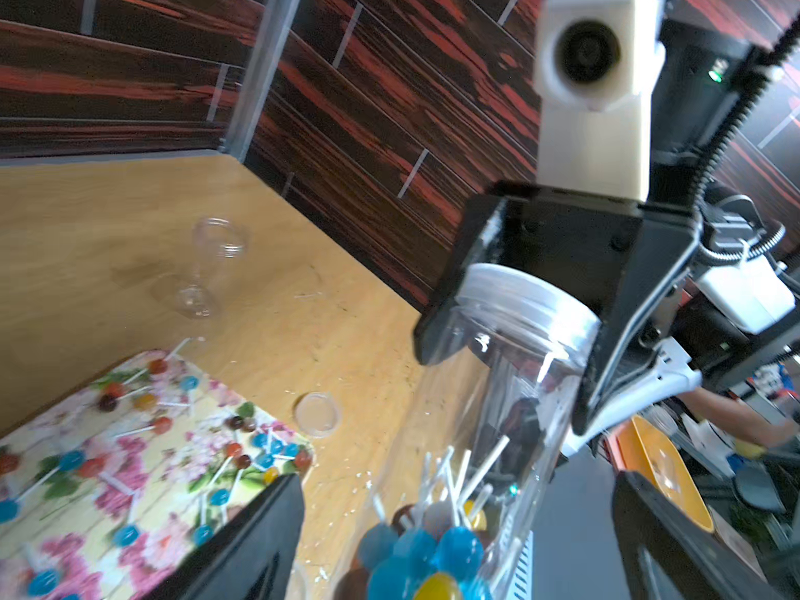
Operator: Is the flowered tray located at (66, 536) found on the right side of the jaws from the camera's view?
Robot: no
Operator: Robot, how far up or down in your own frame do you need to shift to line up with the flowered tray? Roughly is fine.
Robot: down: 18 centimeters
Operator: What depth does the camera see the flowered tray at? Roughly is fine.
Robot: roughly 26 centimeters
